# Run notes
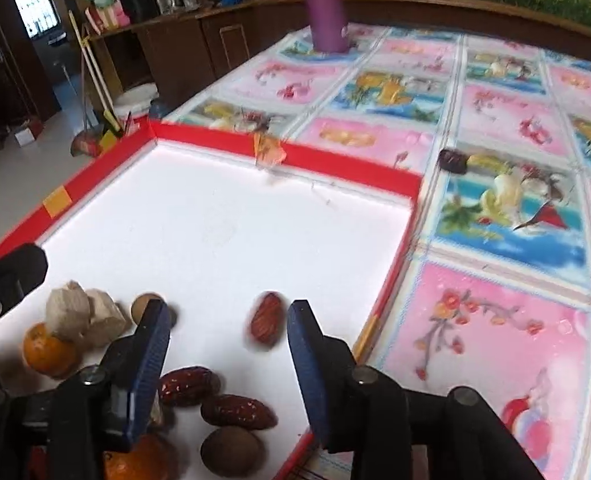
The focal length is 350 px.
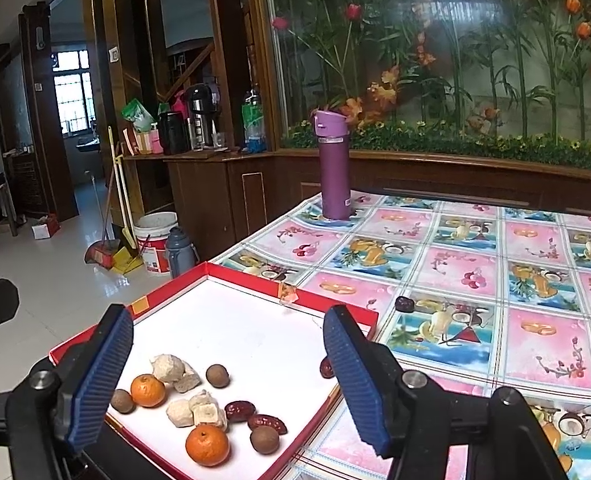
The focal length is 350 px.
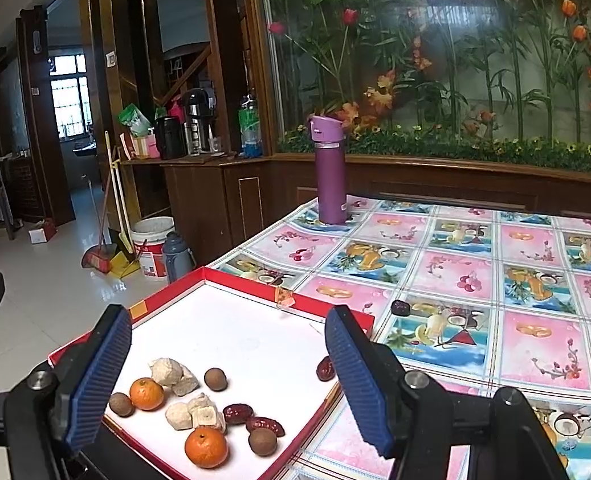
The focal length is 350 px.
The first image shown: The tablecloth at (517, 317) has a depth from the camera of 17 cm.
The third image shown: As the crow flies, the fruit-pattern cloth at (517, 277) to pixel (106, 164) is 230 cm.
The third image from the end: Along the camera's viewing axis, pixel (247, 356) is 17 cm out.
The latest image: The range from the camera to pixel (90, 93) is 200 cm.
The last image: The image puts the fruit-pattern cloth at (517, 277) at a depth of 48 cm.
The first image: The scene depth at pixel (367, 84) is 40 cm.
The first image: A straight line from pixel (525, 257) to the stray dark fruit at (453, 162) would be 10 cm long.
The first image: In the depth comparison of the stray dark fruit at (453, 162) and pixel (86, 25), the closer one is the stray dark fruit at (453, 162).
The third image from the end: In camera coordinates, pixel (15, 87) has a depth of 246 cm.
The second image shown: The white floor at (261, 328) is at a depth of 40 cm.
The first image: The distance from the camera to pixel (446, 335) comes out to 17 cm.
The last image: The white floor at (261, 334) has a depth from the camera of 40 cm.
